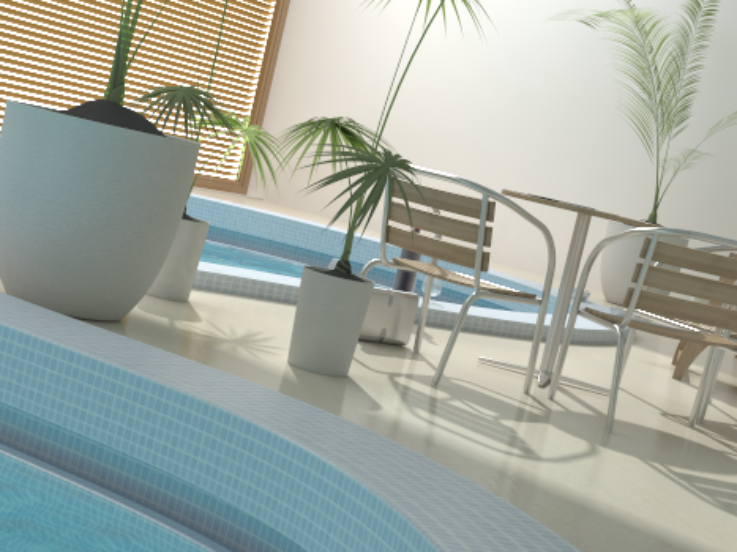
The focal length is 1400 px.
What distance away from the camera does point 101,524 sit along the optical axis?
10.9 feet

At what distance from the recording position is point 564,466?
4.02 m

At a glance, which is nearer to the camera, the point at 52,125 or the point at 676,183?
the point at 52,125

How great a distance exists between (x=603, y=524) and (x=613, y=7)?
9895 mm

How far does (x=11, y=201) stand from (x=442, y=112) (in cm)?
942

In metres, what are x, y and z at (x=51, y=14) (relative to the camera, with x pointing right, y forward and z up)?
(-2.83, 12.38, 2.33)

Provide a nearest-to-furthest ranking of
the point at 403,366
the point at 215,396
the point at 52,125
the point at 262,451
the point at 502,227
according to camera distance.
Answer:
1. the point at 262,451
2. the point at 215,396
3. the point at 52,125
4. the point at 403,366
5. the point at 502,227

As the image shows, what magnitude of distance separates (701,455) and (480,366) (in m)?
1.16

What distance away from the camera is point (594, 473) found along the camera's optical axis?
401 cm

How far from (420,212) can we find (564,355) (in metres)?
0.76

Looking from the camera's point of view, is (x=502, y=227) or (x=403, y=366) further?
(x=502, y=227)

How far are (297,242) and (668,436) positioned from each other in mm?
6534

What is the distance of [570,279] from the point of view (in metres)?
5.73

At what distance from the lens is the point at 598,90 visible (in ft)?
41.7

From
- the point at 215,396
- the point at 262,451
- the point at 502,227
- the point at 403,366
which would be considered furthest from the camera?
the point at 502,227

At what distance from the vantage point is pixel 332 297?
4.57 metres

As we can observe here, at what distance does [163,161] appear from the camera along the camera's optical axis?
4472 millimetres

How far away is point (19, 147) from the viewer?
14.5 ft

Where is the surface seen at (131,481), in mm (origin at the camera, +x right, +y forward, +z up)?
(-612, 3607, -532)

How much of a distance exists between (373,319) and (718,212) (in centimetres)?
711

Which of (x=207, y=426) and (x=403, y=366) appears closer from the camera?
(x=207, y=426)

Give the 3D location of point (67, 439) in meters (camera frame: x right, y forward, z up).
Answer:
(-0.81, 3.73, -0.44)

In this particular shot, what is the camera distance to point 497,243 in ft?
43.3
